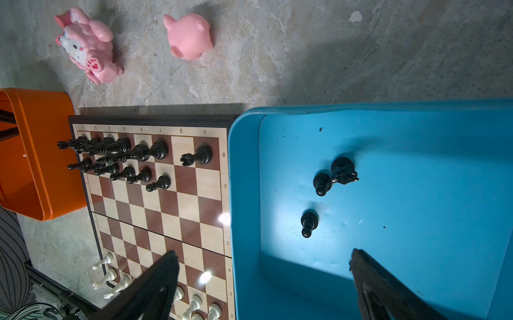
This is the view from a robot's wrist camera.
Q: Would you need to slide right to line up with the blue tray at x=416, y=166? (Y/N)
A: Y
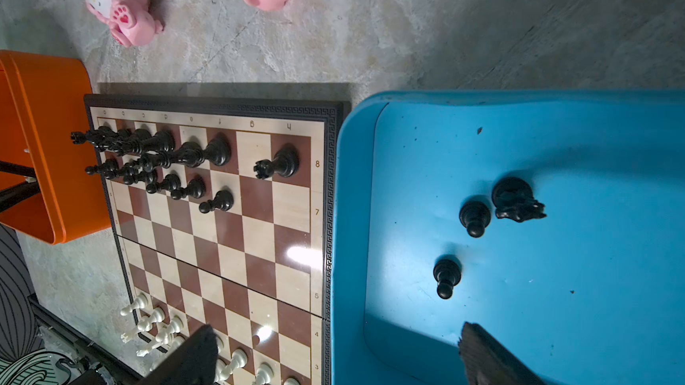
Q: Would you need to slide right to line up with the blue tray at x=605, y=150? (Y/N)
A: Y
